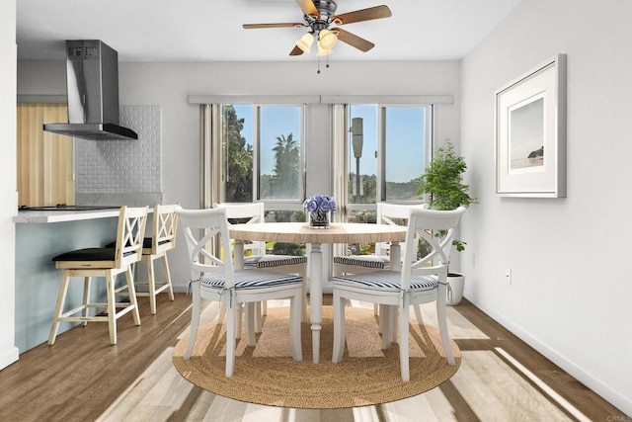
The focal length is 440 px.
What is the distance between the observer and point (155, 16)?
11.7 ft

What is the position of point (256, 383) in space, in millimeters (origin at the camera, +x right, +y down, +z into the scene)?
(-312, 901, 2320)

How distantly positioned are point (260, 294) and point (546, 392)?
1570 millimetres

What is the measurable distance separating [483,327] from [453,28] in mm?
2469

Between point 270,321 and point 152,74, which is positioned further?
point 152,74

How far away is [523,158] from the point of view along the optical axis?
3.13 m

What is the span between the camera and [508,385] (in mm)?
2326

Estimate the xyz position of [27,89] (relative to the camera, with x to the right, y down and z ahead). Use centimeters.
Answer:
(-306, -129, 471)

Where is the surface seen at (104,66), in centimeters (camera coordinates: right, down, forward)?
(-203, -138, 427)

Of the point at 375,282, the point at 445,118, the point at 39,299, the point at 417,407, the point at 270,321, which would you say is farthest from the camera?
the point at 445,118

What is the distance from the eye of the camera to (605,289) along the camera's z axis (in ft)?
7.30

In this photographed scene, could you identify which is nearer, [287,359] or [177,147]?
[287,359]

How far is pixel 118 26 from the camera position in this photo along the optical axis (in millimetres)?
3775

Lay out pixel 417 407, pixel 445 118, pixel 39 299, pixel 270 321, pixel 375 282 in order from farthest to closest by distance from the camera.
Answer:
pixel 445 118, pixel 270 321, pixel 39 299, pixel 375 282, pixel 417 407

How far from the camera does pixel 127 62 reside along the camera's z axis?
473 centimetres

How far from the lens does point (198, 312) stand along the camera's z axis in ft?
8.59

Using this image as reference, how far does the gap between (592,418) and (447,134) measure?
3.22 meters

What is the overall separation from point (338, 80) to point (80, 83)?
8.28 ft

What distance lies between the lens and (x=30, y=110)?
4906mm

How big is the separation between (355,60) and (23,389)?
12.9 ft

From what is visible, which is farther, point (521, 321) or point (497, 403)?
point (521, 321)

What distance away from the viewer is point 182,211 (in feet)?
8.06

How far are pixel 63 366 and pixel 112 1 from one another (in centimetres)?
255
